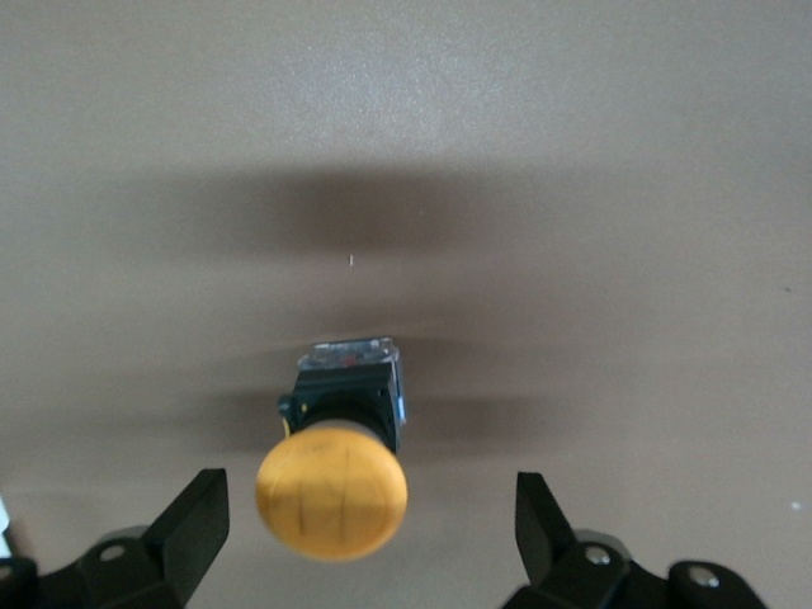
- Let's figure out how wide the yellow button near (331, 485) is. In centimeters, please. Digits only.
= 3.7
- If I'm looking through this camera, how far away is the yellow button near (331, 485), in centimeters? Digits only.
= 11.7
